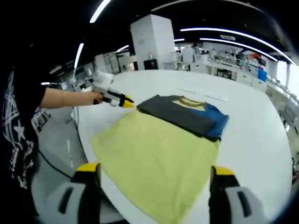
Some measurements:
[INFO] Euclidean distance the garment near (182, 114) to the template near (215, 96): 0.263m
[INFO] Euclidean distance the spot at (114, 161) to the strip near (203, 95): 0.506m
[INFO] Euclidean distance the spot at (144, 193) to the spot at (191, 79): 0.801m
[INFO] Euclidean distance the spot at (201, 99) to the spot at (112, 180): 0.475m
